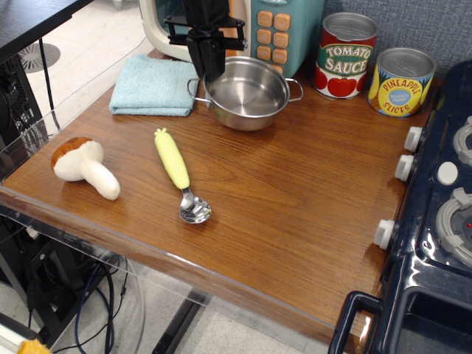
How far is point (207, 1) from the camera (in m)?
0.47
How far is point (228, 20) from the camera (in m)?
0.48
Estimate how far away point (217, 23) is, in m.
0.47
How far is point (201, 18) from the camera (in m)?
0.47
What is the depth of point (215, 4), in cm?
47.8
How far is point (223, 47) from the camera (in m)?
0.49
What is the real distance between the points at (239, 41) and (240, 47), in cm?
0.6
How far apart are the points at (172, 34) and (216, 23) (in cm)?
6.7
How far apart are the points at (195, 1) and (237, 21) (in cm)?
4.9
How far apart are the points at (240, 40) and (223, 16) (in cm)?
3.9
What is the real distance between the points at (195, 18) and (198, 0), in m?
0.02
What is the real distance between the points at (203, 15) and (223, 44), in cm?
3.7
